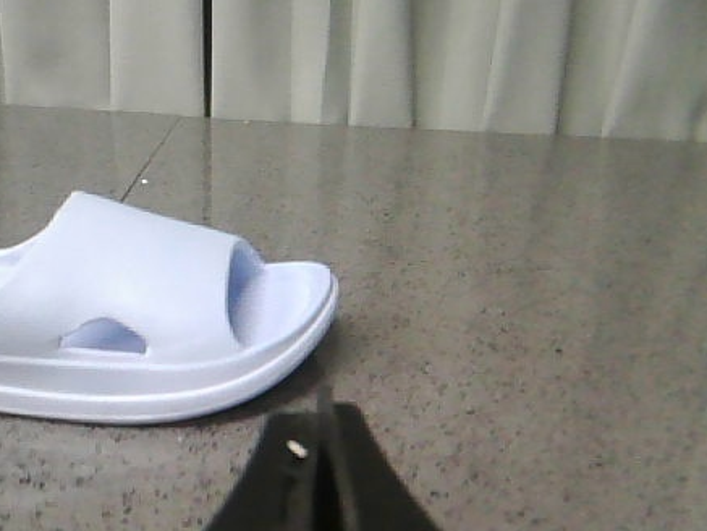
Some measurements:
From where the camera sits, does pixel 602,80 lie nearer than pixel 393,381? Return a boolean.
False
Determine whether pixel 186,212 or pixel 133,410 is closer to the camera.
Pixel 133,410.
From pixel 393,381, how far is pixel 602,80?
19.8 in.
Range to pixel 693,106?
29.6 in.
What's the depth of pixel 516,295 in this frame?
16.6 in.
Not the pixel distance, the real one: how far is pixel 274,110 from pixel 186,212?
10.3 in.
